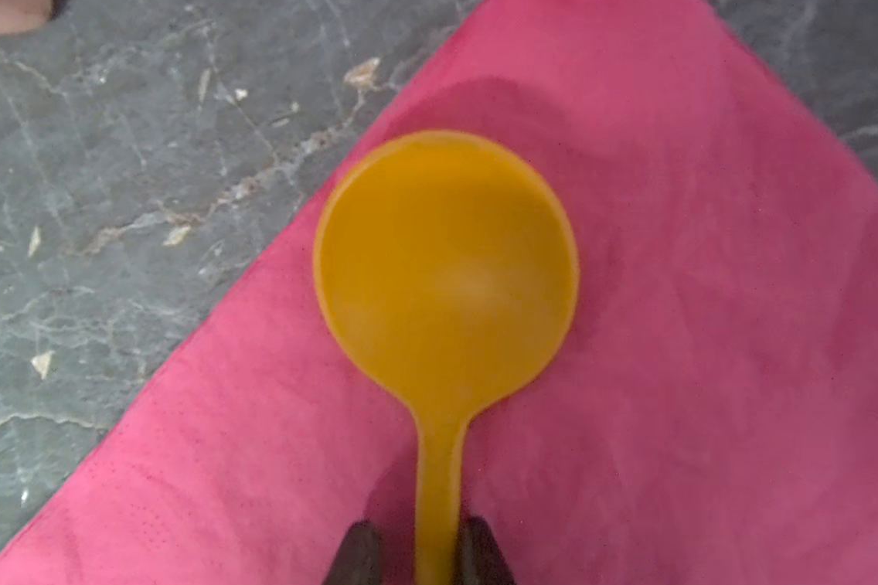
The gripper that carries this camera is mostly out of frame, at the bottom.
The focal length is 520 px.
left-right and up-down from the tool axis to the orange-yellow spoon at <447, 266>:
0.5 centimeters right, 5.0 centimeters up.
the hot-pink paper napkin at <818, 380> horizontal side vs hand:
Right.
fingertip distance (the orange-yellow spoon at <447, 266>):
5.2 centimeters.
